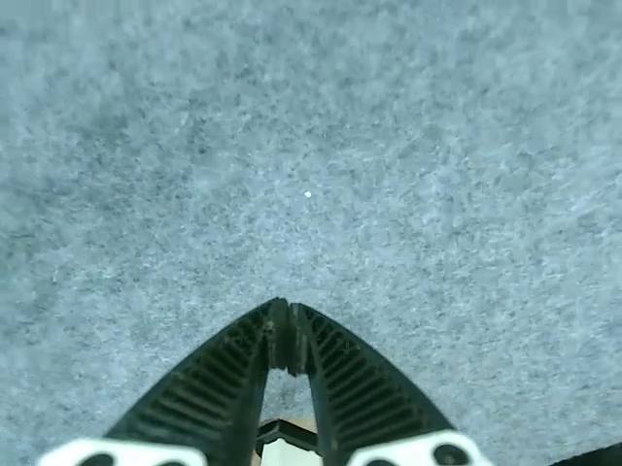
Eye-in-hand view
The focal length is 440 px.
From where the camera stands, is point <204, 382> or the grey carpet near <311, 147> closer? point <204, 382>
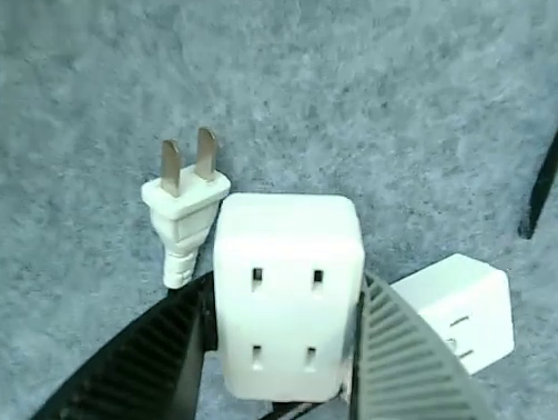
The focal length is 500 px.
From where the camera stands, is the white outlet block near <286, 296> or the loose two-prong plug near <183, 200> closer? white outlet block
